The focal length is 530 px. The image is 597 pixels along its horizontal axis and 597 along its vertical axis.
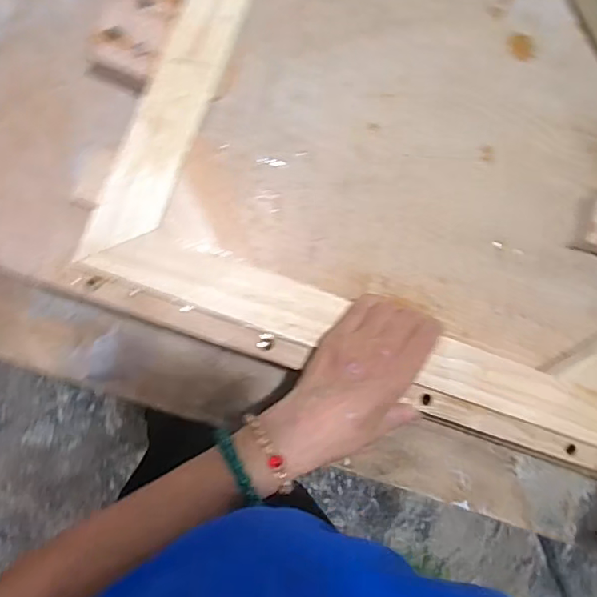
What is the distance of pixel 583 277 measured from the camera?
0.49 metres

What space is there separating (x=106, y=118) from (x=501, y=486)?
468 mm

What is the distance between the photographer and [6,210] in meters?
0.41

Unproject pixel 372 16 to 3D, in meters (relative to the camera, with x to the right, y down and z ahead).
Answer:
(0.066, -0.249, 0.446)

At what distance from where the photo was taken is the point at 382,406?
0.38 m

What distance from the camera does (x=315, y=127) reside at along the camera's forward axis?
45.0 centimetres

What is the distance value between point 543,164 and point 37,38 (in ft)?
1.46

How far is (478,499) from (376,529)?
82.6cm

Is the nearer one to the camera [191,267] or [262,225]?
[191,267]

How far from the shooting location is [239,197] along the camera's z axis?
0.43 m

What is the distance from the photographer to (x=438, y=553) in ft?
4.21

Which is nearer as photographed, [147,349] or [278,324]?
[278,324]

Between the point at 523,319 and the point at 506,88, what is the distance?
8.51 inches

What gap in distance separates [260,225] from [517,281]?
240 mm

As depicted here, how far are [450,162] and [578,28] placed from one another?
0.19 meters

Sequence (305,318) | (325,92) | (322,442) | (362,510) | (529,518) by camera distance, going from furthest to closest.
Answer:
(362,510), (529,518), (325,92), (305,318), (322,442)

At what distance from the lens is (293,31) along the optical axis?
0.44 metres

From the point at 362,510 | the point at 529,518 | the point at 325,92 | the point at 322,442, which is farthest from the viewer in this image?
the point at 362,510

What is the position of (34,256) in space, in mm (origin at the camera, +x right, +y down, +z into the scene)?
(-198, -34, 412)

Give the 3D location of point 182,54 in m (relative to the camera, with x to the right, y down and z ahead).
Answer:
(-0.087, -0.185, 0.393)

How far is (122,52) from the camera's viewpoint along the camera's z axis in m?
0.39

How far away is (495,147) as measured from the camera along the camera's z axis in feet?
1.55

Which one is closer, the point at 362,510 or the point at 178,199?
the point at 178,199
